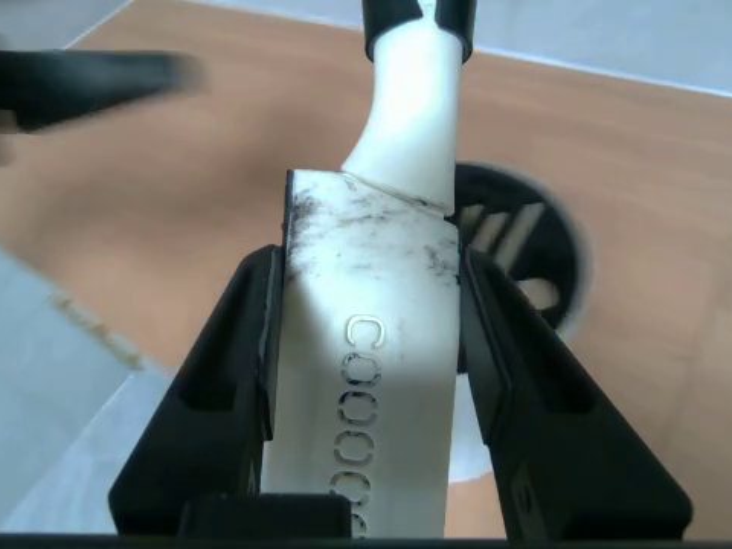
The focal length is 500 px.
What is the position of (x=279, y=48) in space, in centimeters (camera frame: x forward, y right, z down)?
(85.3, -15.3, -39.7)

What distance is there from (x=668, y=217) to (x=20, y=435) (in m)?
1.412

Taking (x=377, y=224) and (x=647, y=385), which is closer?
(x=377, y=224)

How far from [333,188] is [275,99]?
0.689 metres

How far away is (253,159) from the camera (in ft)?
2.225

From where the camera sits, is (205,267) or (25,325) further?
(25,325)

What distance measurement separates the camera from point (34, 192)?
2.395ft

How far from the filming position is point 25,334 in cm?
105.2

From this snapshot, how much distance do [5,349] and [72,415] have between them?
12.15 inches

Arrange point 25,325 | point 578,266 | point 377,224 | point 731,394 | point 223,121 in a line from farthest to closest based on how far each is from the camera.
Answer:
point 25,325 → point 223,121 → point 731,394 → point 578,266 → point 377,224

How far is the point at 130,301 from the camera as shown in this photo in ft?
1.846

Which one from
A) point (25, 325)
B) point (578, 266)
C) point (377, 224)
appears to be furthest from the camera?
point (25, 325)

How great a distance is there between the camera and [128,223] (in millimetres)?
647

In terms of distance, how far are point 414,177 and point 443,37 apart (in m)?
0.042

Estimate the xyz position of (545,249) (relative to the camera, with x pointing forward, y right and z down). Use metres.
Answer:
(0.282, 0.099, -0.014)

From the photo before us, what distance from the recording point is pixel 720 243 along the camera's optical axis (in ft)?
1.596

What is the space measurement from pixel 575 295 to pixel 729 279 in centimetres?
29.2

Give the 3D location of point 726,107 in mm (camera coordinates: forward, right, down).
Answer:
(570, 398, -185)

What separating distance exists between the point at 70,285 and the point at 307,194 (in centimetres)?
58.8

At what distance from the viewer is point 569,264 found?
0.275 m

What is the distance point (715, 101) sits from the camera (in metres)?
0.573

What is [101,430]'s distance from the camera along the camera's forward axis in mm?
1344

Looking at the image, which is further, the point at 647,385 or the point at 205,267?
the point at 205,267
